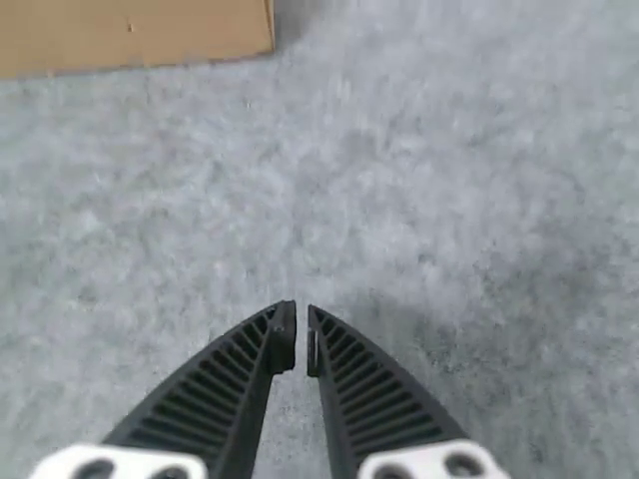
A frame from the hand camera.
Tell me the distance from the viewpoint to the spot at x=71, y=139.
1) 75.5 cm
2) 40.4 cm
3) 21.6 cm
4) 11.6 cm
3
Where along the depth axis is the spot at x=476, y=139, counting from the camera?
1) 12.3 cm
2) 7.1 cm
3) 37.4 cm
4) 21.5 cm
4
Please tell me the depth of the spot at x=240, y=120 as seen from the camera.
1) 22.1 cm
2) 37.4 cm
1
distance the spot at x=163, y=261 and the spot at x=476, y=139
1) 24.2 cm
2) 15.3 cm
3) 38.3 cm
2
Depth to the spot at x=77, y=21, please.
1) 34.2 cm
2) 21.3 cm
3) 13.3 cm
2
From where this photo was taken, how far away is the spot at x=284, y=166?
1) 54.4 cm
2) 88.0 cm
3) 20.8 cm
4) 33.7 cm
3
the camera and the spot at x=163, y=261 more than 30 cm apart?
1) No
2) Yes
1
